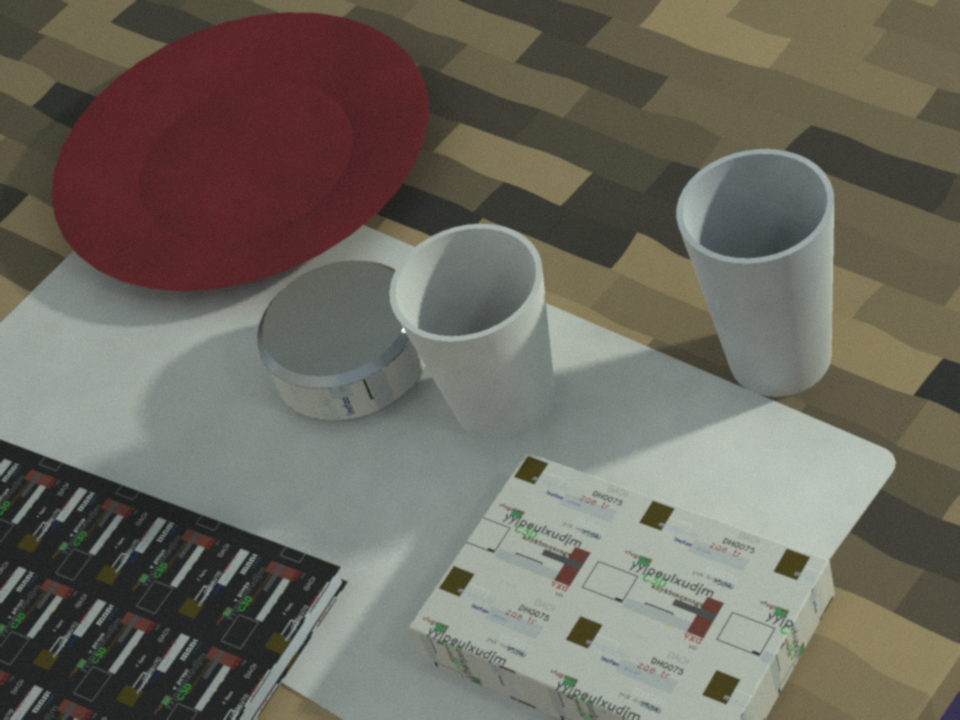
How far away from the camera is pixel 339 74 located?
1.194 meters

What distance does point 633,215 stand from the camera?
3.552 feet

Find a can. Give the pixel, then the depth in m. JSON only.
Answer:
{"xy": [338, 343], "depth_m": 1.020}

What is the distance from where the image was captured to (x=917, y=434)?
95.2 centimetres

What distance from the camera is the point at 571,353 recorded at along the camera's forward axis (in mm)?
1029

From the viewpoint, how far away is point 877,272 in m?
1.021

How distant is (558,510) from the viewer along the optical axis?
93.2cm

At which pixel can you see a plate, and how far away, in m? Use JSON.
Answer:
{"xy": [240, 151], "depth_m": 1.177}

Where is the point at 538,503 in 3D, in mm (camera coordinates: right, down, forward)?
(27, 66, 937)

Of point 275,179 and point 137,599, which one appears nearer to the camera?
point 137,599

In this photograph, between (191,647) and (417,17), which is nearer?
(191,647)

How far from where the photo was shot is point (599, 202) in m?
1.094

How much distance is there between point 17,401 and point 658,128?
14.84 inches

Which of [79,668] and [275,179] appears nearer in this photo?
[79,668]

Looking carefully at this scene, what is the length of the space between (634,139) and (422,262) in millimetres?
196

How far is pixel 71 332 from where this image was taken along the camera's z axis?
1117 millimetres

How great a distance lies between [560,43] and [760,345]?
1.001 feet

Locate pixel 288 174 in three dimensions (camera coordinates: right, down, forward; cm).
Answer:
(-10.8, -10.5, 115.5)

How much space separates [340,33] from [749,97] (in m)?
0.251
